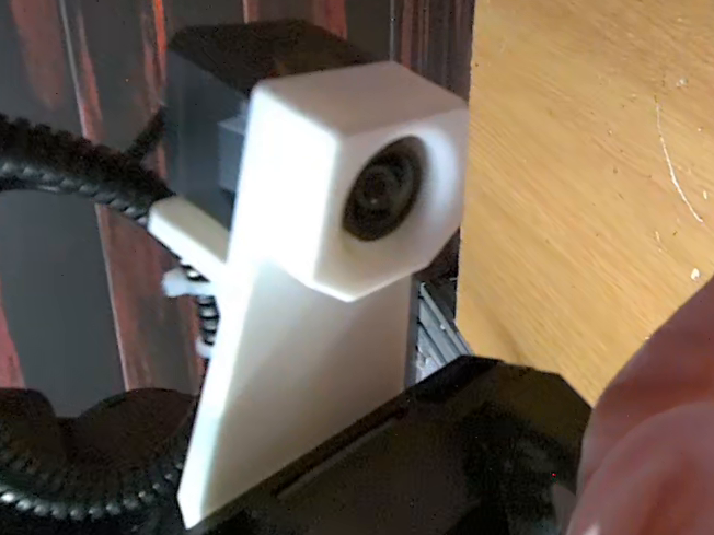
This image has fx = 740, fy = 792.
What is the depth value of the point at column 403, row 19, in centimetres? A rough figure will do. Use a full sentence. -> Along the camera's viewing axis, the point at column 403, row 19 is 63 cm out.
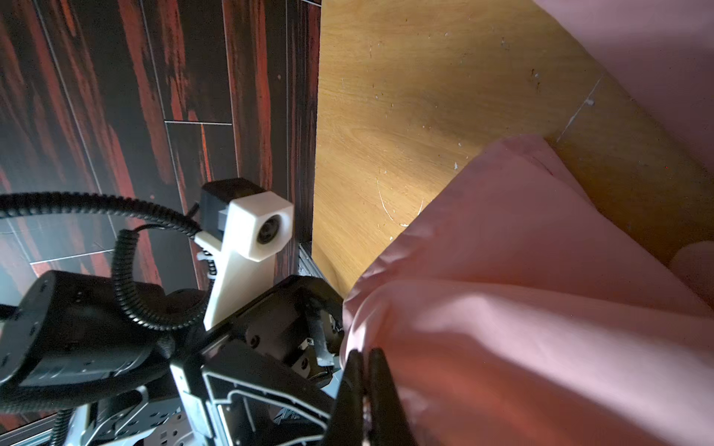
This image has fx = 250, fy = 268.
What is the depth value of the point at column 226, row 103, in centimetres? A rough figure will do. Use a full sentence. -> Along the camera's viewing axis, the point at column 226, row 103 is 49 cm out.
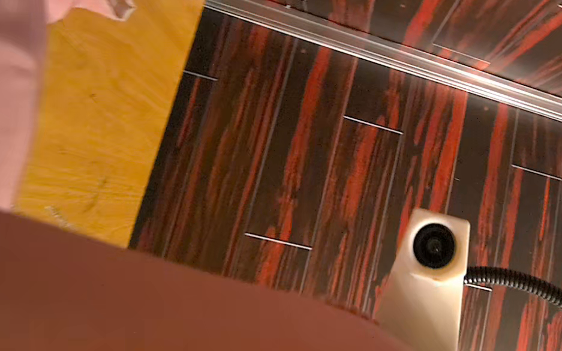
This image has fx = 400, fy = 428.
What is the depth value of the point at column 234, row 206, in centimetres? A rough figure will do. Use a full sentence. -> Along the camera's viewing axis, the point at column 234, row 206 is 74 cm out.
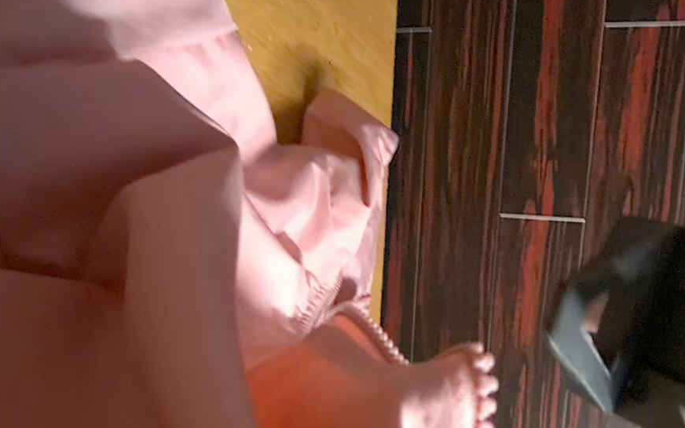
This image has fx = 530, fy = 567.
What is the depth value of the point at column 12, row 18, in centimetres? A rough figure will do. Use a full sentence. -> Along the camera's viewing axis, the point at column 12, row 18 is 21 cm out.
